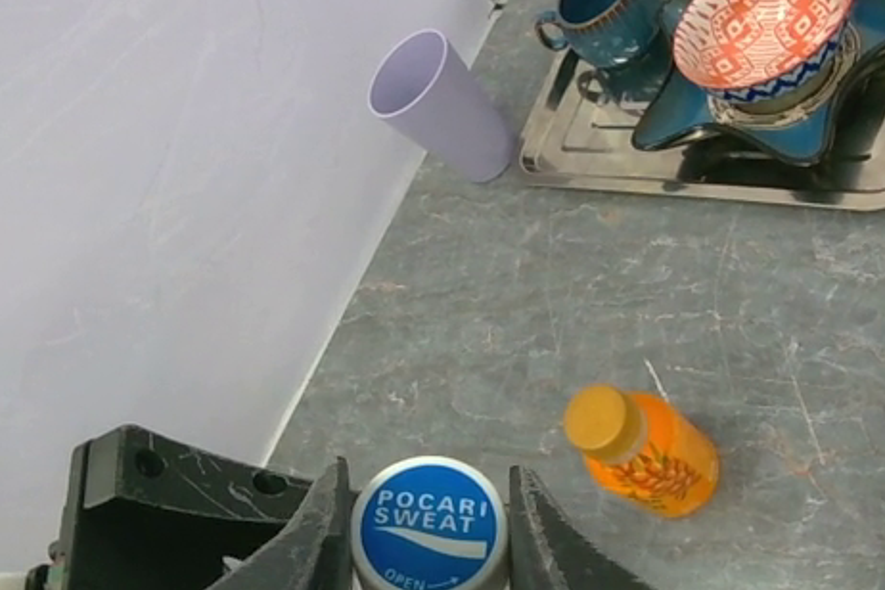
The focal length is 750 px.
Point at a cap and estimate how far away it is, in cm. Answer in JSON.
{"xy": [428, 521], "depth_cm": 12.2}
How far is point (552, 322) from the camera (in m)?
0.605
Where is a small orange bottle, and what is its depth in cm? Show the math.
Position in the image: (646, 454)
Endpoints: (619, 495), (662, 401)
Size in pixels = sqrt((662 - 619)^2 + (495 - 401)^2) = 103 px
Physical size: about 6.0 cm
Depth = focal length * physical size / size in pixels = 750 * 6.0 / 103 = 43.7 cm
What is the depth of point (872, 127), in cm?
49.6
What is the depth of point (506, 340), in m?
0.627
